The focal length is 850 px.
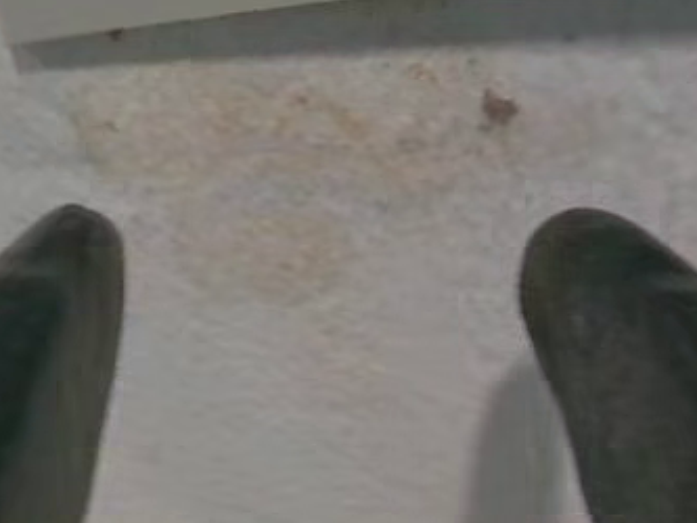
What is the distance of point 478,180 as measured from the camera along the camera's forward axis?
0.115 metres

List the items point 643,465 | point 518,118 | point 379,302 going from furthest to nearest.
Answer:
1. point 379,302
2. point 518,118
3. point 643,465

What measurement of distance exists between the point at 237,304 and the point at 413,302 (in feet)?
0.111

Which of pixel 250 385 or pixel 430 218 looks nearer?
pixel 430 218

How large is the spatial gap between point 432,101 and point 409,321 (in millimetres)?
37

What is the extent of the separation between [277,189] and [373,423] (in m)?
0.046

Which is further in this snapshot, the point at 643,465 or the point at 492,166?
the point at 492,166

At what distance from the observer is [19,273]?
0.075 metres

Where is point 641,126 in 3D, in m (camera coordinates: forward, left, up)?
(0.102, -0.034, 0.016)

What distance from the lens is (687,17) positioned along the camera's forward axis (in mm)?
95

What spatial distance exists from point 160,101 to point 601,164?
66mm

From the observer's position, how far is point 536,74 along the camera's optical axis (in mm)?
104

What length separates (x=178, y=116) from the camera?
5.10 inches

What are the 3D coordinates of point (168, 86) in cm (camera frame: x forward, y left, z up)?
(12.7, 2.8, 2.7)

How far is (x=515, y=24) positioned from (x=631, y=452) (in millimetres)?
50

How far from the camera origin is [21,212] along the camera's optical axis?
6.35 inches

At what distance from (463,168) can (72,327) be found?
0.060 m

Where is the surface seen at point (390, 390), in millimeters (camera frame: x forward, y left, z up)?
(143, -7, -21)

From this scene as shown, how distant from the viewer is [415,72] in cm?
11.0

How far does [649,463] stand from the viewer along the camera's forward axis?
3.05 inches

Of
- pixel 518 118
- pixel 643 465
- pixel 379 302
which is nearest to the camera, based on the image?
pixel 643 465

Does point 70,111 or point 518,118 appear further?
point 70,111

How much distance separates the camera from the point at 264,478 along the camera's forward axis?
17.2 centimetres
